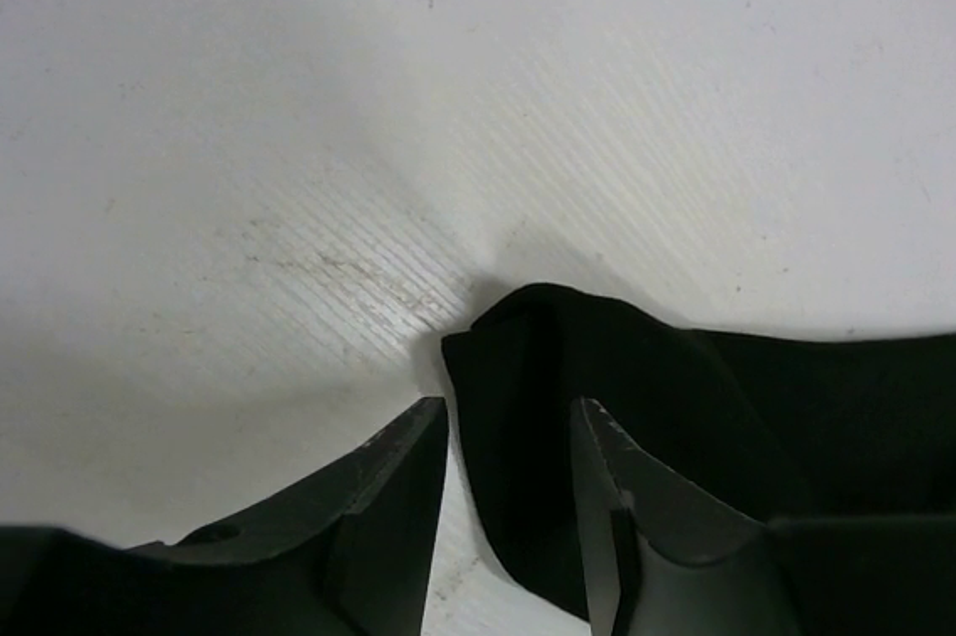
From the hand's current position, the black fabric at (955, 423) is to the right.
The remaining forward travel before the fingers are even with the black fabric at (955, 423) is 3.8 inches.
